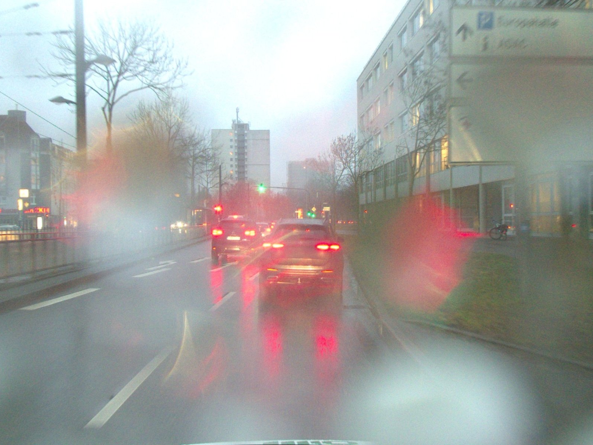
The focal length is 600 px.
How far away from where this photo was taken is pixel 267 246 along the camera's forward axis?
15179mm

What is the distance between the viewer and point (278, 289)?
12.3 meters

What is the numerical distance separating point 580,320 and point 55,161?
48038mm

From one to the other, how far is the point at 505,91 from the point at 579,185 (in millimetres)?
15915

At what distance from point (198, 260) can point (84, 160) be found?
22.1ft

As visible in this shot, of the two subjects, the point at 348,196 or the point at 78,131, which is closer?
the point at 348,196

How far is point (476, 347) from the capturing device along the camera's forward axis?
7441 millimetres

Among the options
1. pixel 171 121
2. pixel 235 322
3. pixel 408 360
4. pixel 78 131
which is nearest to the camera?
pixel 408 360

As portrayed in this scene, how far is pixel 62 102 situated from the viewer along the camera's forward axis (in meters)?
17.6

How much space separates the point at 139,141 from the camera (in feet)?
119

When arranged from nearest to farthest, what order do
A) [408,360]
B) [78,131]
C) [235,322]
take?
[408,360] → [235,322] → [78,131]

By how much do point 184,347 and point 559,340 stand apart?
4.66 meters

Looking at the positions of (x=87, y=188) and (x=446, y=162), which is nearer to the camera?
(x=446, y=162)

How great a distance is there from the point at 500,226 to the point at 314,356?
816 inches

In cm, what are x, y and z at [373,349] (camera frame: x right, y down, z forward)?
(131, 207, 1029)

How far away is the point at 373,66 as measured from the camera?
33.3ft

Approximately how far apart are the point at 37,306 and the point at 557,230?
75.3 ft

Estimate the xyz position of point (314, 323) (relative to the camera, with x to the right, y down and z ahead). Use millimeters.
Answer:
(365, 1954, 12160)

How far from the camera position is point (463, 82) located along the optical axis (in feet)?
32.9

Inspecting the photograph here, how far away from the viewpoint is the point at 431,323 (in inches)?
383

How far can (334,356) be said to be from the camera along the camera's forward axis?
39.3 ft

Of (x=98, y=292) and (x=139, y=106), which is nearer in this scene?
(x=98, y=292)

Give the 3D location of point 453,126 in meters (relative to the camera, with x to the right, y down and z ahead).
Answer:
(2.64, -1.54, 10.13)
